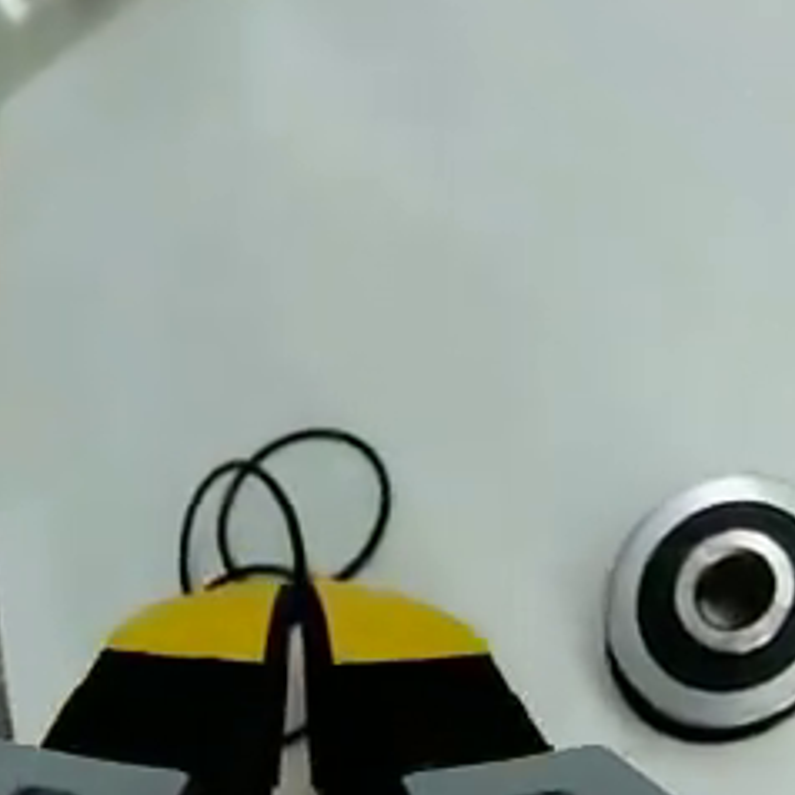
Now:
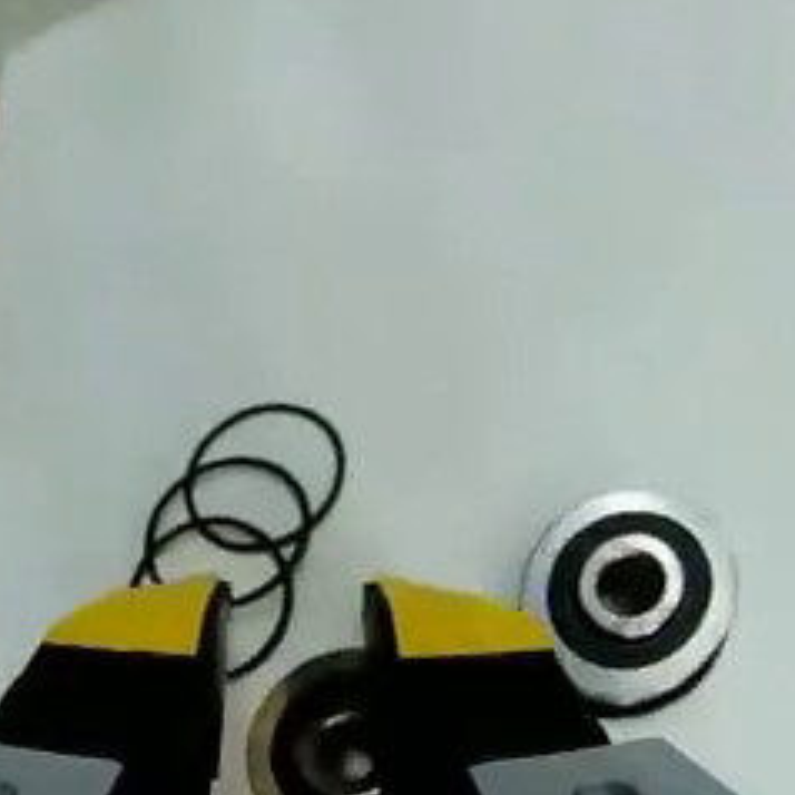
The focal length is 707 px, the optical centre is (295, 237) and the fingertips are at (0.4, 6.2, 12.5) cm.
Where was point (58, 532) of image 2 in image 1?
[89, 579]
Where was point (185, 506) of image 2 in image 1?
[219, 546]
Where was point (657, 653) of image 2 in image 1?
[772, 667]
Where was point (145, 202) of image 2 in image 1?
[148, 229]
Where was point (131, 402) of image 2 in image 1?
[156, 437]
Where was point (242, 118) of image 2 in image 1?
[237, 127]
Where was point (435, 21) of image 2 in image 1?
out of view
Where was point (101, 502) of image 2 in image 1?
[131, 546]
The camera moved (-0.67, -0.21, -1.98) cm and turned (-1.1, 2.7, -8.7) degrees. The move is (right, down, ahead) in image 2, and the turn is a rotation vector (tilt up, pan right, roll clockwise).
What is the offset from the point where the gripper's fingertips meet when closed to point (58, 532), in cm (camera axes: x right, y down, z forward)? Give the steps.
Same point in image 1: (89, 579)
Lens distortion: too large to triangulate
Estimated depth ≈ 17.9 cm
Right of the camera ≈ -6.7 cm
Down from the camera ≈ 8.3 cm
From the fingertips = (right, down, depth) − fingertips = (-6.7, 8.3, 17.9) − (0.4, 6.2, 12.5) = (-7.1, 2.1, 5.4) cm
Between the fingers? no
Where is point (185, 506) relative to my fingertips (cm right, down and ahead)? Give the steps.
Same point in image 1: (219, 546)
Lens distortion: noticeable, but triangulation still works here
With the camera's turn undone = (219, 546) rotated by (1.1, -2.7, 8.7) degrees = (141, 515)
Shift in x = 141 − 185 = -44 px
Pixels from centre = 141 − 295 = -154 px
Depth = (focal length × move right − pixels from centre × move ahead) / shift = (707 × (-0.67) − (-154) × (-1.98)) / (-44) = (-473.69 − 304.92) / (-44) = -778.61 / (-44) = 17.7 cm
Right of the camera ≈ -2.9 cm
Down from the camera ≈ 7.1 cm
From the fingertips = (right, down, depth) − fingertips = (-2.9, 7.1, 17.7) − (0.4, 6.2, 12.5) = (-3.3, 0.9, 5.2) cm
Between the fingers? no
